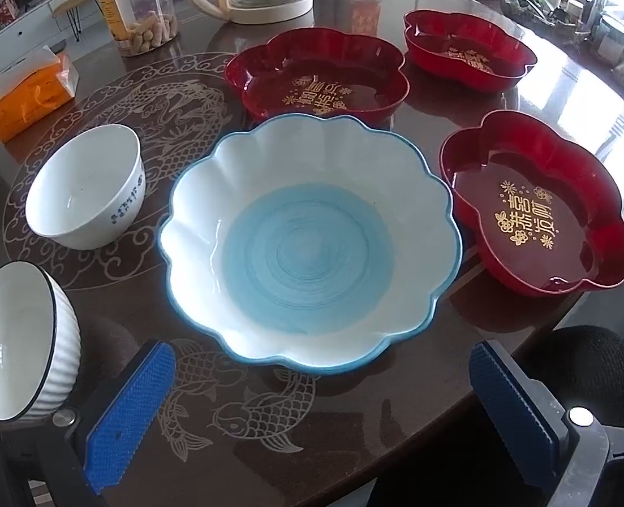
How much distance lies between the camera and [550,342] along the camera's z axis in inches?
7.97

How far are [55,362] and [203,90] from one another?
318 millimetres

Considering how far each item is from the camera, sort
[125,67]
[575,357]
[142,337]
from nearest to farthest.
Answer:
[575,357] → [142,337] → [125,67]

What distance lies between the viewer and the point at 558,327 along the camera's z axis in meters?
0.23

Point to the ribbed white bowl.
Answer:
(18, 342)

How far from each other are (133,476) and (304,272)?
7.13 inches

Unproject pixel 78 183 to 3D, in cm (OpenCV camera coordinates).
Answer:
(-20.5, -5.9, 25.0)

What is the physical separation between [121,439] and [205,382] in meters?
0.13

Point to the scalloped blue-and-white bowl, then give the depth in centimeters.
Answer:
[310, 249], 23.3 centimeters

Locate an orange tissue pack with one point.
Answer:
[33, 94]

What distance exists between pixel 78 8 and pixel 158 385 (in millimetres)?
2834

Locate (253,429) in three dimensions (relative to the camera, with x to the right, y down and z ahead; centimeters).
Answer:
(-3.5, 10.5, 18.7)

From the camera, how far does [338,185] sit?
0.834ft

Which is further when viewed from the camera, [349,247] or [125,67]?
[125,67]

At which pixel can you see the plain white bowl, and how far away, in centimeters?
(86,187), 25.3 centimeters

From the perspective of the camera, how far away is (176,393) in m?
0.20

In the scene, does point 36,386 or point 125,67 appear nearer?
point 36,386

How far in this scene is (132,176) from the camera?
8.52 inches

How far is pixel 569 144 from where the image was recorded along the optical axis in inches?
9.53

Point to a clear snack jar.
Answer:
[137,3]

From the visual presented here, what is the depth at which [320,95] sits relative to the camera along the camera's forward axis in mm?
322

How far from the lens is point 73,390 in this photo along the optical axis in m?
0.19
